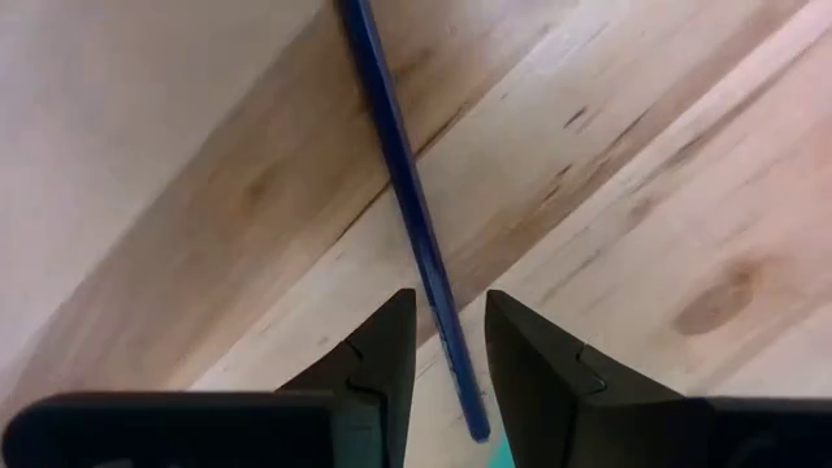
- the thin dark blue pencil at column 397, row 169 horizontal offset from tool tip: left by 1.6 cm
- the thin dark blue pencil at column 397, row 169 ahead of fingertips along the gripper's pointing direction: 1.4 cm
- Up or down in image to aim the jaws at the thin dark blue pencil at column 397, row 169: up
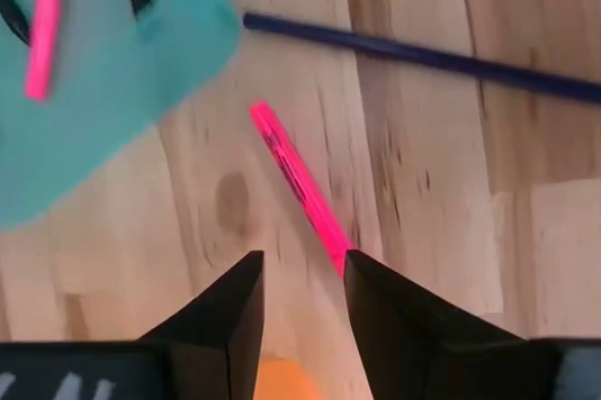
- the bright pink pen at column 295, row 179 ahead of fingertips along the gripper's pointing direction: 5.9 cm
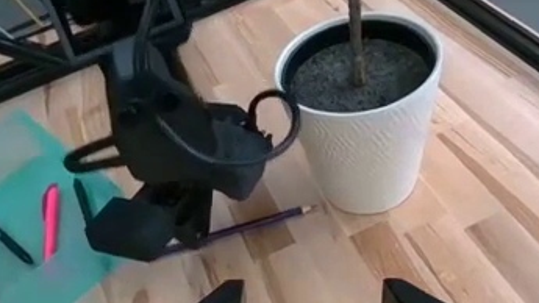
- the pencil at column 263, row 224 ahead of fingertips along the gripper's pointing direction: 36.4 cm
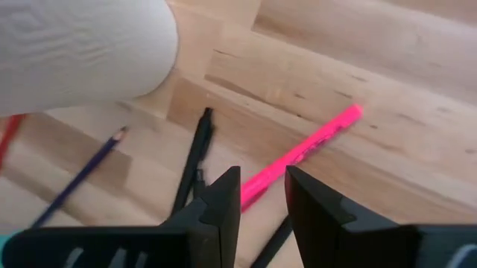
- the pink pen at column 301, row 153 ahead of fingertips along the gripper's pointing direction: 6.4 cm
